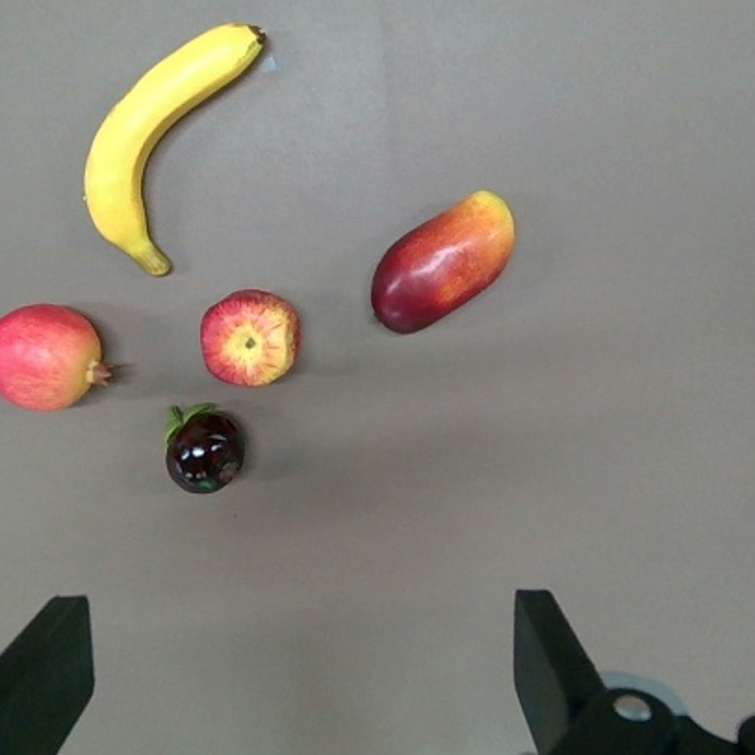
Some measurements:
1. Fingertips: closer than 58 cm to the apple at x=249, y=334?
yes
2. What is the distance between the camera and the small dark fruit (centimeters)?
Measured from the camera, the small dark fruit is 52.5 cm away.
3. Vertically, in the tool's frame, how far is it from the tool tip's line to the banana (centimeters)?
According to the wrist camera, the banana sits relative to the claw's center line at 22.6 cm up.
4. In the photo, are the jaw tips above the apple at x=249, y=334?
No.
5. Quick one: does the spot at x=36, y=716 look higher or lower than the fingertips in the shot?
In the shot, the spot at x=36, y=716 appears lower than the fingertips.
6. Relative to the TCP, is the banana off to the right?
no
